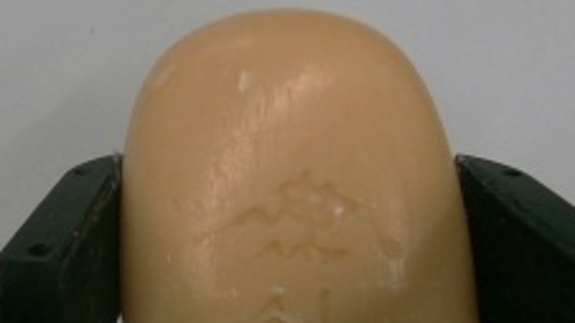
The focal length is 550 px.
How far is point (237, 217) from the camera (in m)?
0.077
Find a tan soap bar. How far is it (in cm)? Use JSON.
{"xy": [301, 319], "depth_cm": 7.3}
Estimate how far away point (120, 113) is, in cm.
16.6
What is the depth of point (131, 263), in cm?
8.4
